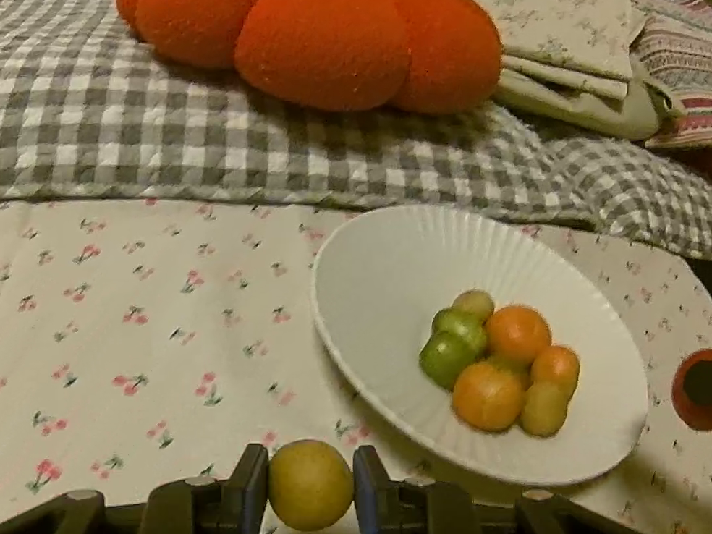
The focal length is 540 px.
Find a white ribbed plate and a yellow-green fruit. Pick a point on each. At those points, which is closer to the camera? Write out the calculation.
White ribbed plate: at (388, 267), depth ~ 33.0 cm
Yellow-green fruit: at (312, 485), depth ~ 14.1 cm
Comparison: 14.1 < 33.0
Answer: yellow-green fruit
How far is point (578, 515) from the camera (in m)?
0.083
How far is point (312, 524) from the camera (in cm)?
14.2
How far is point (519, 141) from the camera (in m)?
0.485
